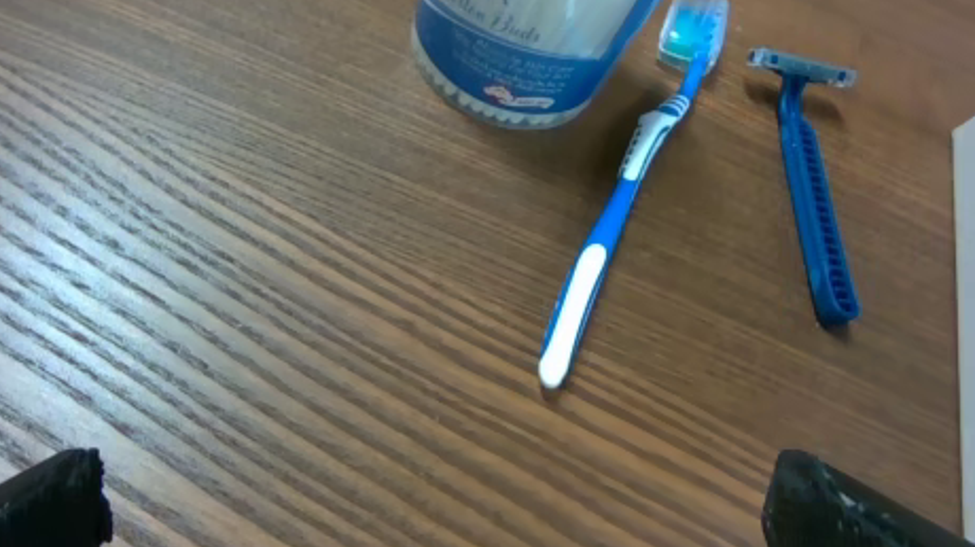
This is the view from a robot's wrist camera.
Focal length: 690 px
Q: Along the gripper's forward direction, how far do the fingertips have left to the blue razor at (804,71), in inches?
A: Looking down the gripper's axis, the fingertips are behind the blue razor at (804,71) by 8.0 in.
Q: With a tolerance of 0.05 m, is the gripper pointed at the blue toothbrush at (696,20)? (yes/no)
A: no
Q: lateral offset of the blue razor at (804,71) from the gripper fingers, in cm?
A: Lining my fingers up with the blue razor at (804,71) takes a sideways move of 14.5 cm right.
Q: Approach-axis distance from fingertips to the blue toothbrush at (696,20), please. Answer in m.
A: Measured along the approach axis, the fingertips are short of the blue toothbrush at (696,20) by 0.223 m.
